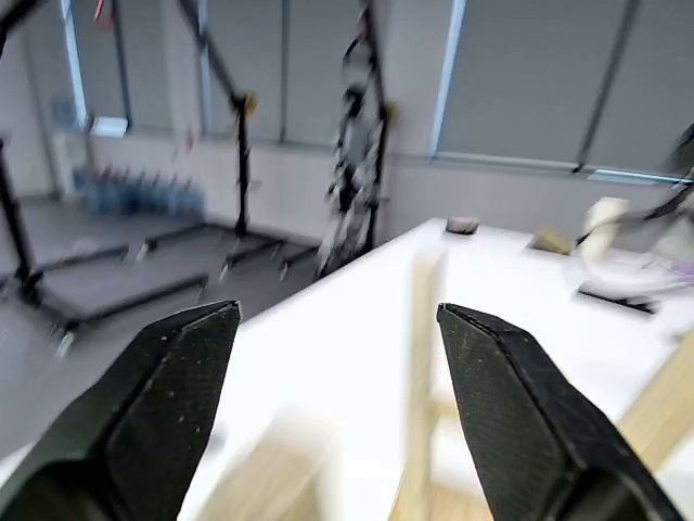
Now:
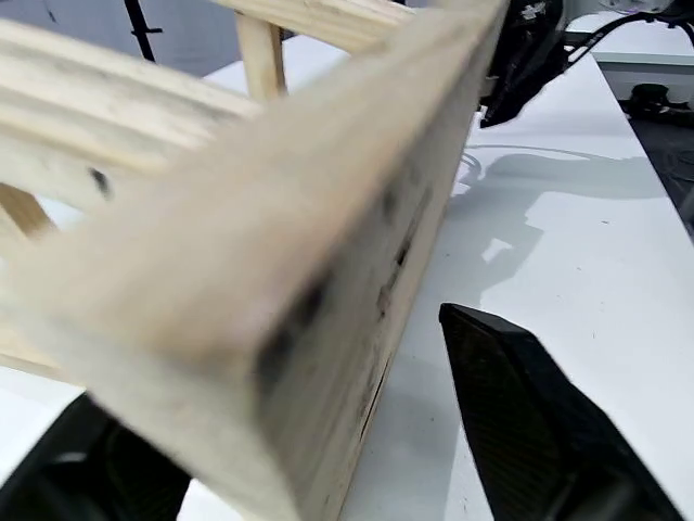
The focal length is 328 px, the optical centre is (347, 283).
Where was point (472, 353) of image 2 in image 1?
on the gripper
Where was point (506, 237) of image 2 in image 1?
out of view
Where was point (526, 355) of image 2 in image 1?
on the gripper
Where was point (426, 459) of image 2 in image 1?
out of view
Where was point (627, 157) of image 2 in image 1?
out of view
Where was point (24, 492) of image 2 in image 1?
on the gripper
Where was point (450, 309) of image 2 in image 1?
on the gripper
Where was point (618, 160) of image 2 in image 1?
out of view
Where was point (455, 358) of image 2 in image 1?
on the gripper
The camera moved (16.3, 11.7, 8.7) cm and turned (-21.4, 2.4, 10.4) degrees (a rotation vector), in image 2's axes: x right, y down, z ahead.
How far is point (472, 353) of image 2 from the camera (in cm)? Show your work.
In image 1: it moves with the camera, so can't triangulate
Depth by eye ≈ 7.7 cm
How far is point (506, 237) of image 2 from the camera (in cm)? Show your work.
In image 1: out of view, so can't triangulate
Depth by eye ≈ 25.0 cm
